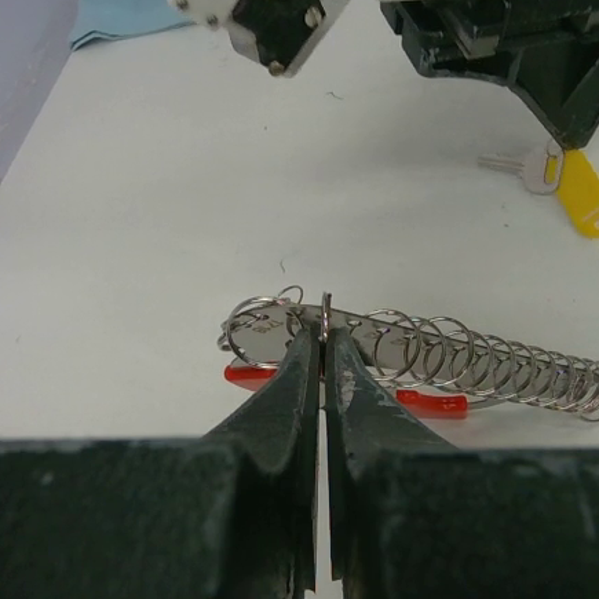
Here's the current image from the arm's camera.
Would a small rightward step of the gripper, as seen by the wrist camera, shrink its side-to-side gap to the silver key at (530,167)?
=> yes
A person stands in front of the camera, facing it. Which of their hands, left or right, is farther from the yellow tag at (585,198)?
=> right
In a left-right flipped copy of this image, is the silver key at (530,167) to the right or left of the gripper?
=> left
